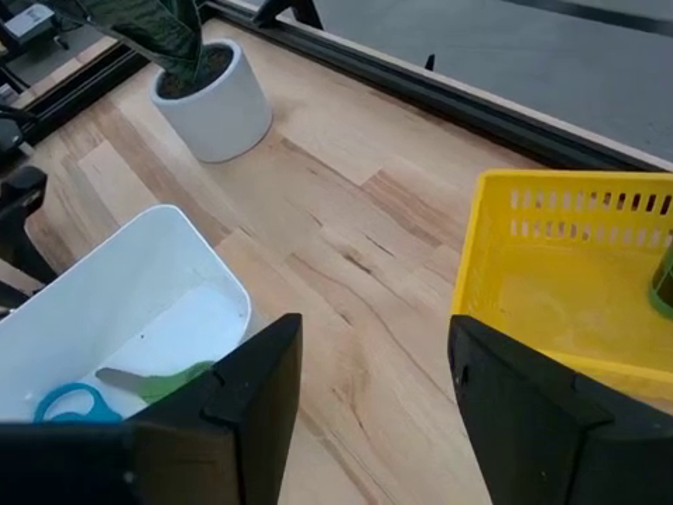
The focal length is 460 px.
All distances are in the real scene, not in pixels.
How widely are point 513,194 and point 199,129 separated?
28.6cm

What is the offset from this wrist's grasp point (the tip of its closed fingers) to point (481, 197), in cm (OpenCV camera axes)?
(7.4, -5.1, 15.6)

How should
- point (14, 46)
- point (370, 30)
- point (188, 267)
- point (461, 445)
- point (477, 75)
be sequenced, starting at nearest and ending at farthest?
point (461, 445), point (188, 267), point (477, 75), point (370, 30), point (14, 46)

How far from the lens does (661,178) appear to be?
23.8 cm

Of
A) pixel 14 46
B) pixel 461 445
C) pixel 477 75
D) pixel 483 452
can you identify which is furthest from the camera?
pixel 14 46

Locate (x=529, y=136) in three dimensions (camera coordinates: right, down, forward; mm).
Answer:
(141, -84, 333)

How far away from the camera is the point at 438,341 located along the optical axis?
284mm

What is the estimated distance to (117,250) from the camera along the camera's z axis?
0.309 m

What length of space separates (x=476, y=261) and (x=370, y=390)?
0.100m

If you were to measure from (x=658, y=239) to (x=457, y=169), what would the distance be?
0.471 feet

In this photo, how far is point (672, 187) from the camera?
0.238 m

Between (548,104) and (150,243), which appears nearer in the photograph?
(150,243)

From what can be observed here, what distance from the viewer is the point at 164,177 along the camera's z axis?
0.468 m

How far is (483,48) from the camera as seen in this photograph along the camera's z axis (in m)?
1.782

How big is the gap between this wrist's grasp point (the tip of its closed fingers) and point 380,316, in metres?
0.199

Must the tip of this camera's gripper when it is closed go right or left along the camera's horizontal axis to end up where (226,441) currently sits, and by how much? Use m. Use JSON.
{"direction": "left", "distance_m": 0.023}

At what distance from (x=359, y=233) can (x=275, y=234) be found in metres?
0.072

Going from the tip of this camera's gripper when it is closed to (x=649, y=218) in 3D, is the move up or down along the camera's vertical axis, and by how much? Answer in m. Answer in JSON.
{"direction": "up", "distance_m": 0.039}

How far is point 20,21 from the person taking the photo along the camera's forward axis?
9.952 feet

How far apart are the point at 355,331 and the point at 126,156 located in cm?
36.3

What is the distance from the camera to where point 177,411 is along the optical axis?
0.061 meters

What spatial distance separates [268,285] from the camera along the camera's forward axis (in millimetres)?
348

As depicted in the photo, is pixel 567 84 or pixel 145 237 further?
pixel 567 84

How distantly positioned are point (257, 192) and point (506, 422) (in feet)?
1.179

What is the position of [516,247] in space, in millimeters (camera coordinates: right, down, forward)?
(118, -3, 299)

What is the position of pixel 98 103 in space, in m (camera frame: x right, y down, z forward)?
(-0.321, -0.201, 0.611)

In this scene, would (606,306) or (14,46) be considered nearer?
(606,306)
